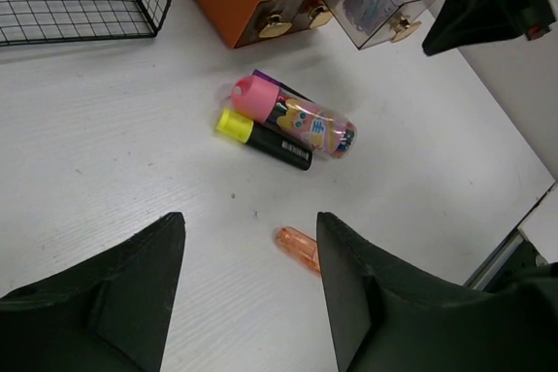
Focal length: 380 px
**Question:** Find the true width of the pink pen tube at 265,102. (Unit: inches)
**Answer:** Just about 1.4 inches.

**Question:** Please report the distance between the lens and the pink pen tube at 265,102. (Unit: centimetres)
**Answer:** The pink pen tube at 265,102 sits about 36.9 centimetres away.

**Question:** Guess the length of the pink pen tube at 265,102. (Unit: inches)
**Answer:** Probably 5.2 inches.

